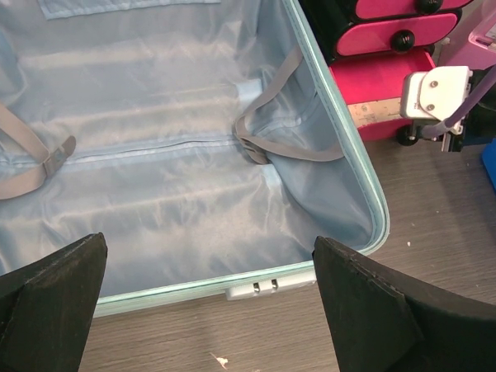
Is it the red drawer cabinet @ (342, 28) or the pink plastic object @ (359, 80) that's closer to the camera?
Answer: red drawer cabinet
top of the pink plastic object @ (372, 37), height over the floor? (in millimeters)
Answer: 112
